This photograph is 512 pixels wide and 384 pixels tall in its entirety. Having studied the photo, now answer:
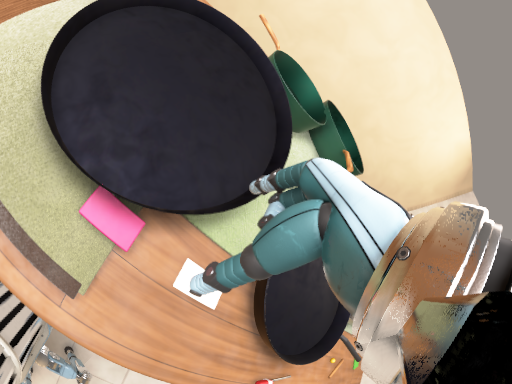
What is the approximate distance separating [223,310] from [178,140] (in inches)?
13.77

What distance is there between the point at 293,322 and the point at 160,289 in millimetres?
365

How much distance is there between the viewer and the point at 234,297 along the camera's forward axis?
1.325 feet

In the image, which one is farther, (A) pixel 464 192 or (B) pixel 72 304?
(A) pixel 464 192

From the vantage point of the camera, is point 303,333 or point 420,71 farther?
point 420,71

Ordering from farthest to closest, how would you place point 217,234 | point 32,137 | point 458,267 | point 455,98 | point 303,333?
1. point 455,98
2. point 303,333
3. point 217,234
4. point 32,137
5. point 458,267

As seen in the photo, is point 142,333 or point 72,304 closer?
point 72,304

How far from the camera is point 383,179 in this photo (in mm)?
2179

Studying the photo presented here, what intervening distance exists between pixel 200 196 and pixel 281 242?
1.086 feet

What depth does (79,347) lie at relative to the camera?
20.29 inches

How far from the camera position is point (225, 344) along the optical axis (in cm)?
34.8

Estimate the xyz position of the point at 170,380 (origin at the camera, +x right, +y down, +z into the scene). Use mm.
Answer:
(-151, 333, 242)

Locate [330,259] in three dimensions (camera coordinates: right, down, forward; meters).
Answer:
(0.026, 0.024, 0.068)

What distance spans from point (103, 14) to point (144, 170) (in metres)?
0.423

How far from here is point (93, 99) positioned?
0.886ft

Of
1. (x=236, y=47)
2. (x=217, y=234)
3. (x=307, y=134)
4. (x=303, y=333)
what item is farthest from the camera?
(x=307, y=134)

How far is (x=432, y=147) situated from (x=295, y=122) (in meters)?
1.980

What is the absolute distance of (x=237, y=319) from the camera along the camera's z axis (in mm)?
390

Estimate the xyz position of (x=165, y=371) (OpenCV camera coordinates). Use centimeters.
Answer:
(-15.7, 31.1, 24.5)

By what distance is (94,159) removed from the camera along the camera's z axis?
0.872 ft

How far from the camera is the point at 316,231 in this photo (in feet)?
0.250

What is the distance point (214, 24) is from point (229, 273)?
0.719 m

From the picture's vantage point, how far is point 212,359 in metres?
0.315
